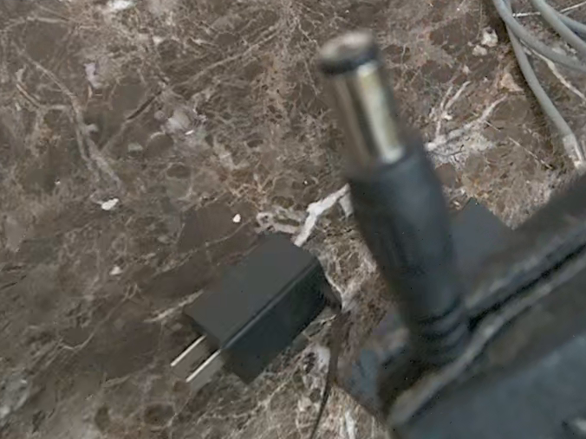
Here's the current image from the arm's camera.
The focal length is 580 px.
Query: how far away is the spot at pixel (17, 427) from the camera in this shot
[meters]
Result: approx. 0.263 m
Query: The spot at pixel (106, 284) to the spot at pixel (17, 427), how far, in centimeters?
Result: approx. 5.7 cm
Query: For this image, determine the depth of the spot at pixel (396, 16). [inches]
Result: approx. 14.4 in
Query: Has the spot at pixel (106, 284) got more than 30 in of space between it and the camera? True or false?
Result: false
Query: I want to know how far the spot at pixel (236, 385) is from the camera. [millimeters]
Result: approx. 270 mm
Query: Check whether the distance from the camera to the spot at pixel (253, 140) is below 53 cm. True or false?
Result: true
